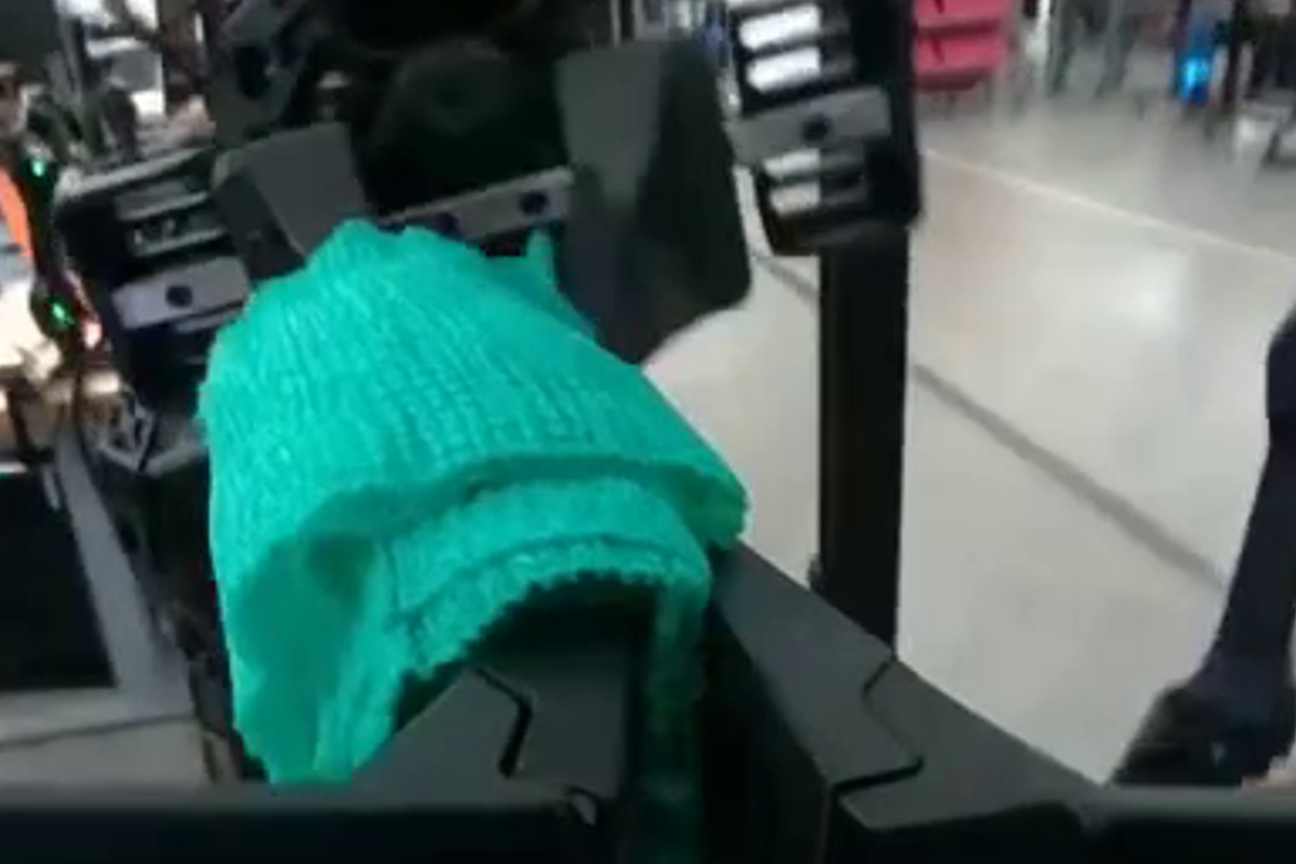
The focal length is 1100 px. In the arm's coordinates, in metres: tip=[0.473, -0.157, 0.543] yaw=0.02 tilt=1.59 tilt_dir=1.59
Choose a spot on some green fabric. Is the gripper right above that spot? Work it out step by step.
Green fabric: at (460, 464)
Going straight down, the gripper lands at: (648, 577)
Error right in the picture ≈ -0.016 m
Error up in the picture ≈ -0.010 m (as if seen from straight overhead; perspective puts the point's pixel above the landing spot)
Picture right, in the arm's axes = (cos(yaw), sin(yaw)) = (cos(0.02), sin(0.02)) = (1.000, 0.020)
Picture up, in the arm's axes = (-sin(yaw), cos(yaw)) = (-0.020, 1.000)
Move = error right × picture right + error up × picture up = -0.016 × (1.000, 0.020) + (-0.010) × (-0.020, 1.000) = (-0.016, -0.010) m
Target = tip + move = (0.473, -0.157) + (-0.016, -0.010) = (0.457, -0.167) m
Distance to move = √((-0.016)² + (-0.010)²) = 0.019 m
Lined up (within 0.02 m)? 0.019 < 0.02, so yes
